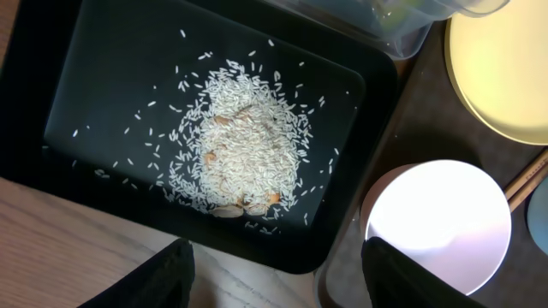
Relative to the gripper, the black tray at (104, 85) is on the left.
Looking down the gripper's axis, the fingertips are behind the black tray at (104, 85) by 16.6 centimeters.
